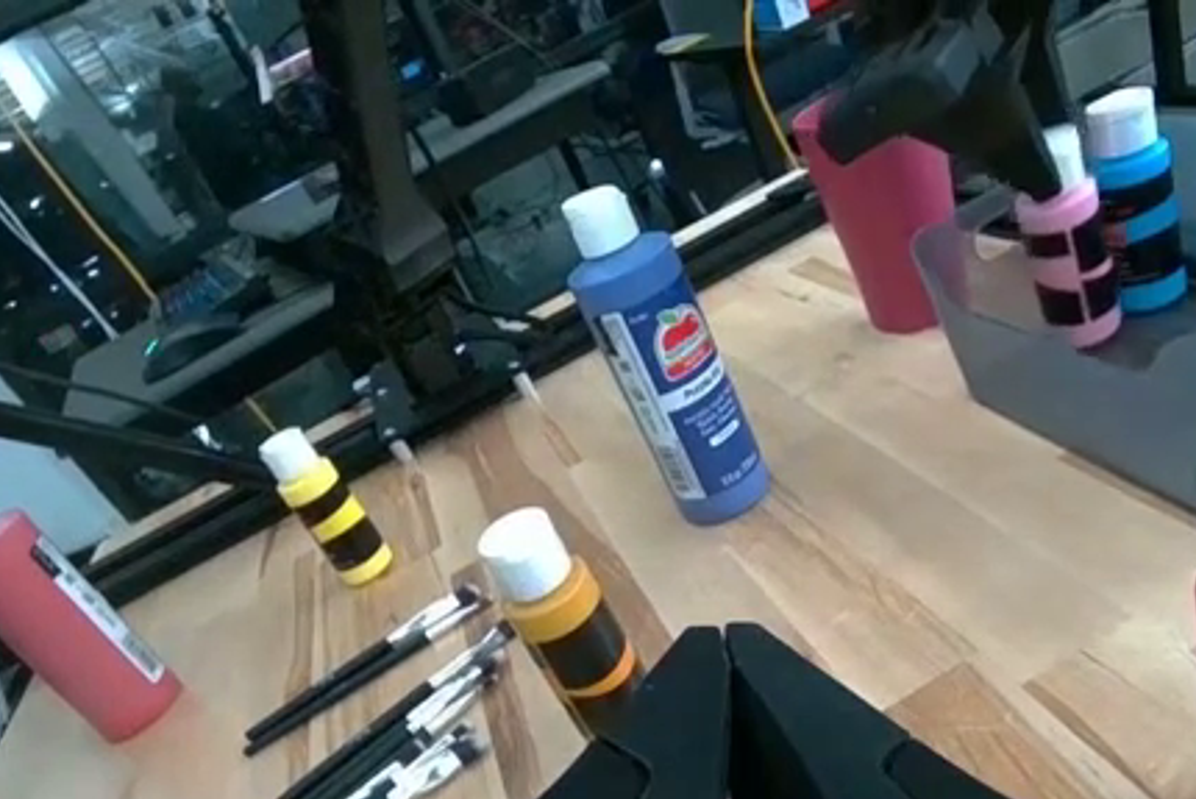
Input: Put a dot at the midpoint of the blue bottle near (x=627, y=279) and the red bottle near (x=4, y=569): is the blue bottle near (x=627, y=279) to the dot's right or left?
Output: right
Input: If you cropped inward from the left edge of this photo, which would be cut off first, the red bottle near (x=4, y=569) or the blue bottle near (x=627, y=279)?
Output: the red bottle
